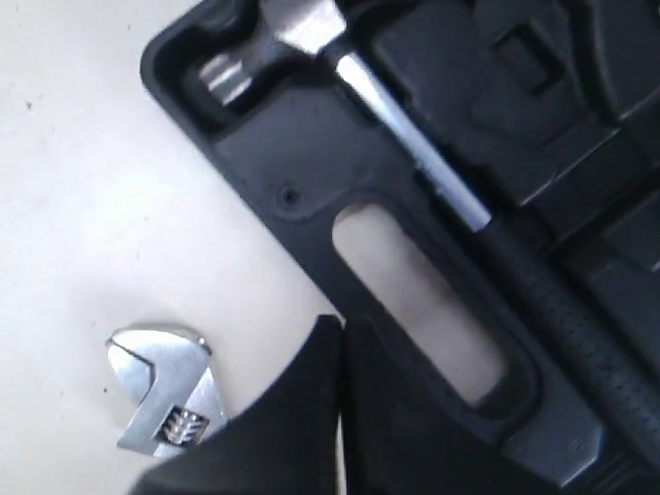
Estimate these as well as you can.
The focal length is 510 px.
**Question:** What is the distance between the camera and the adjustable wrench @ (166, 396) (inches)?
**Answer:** about 8.1 inches

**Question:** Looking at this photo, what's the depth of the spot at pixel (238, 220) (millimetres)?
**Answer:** about 207 millimetres

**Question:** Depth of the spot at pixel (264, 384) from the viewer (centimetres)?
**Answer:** about 21.1 centimetres

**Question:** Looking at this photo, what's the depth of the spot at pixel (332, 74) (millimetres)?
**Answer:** about 184 millimetres

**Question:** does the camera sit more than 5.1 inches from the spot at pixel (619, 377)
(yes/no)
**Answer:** yes

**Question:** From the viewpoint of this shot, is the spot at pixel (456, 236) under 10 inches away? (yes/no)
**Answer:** yes

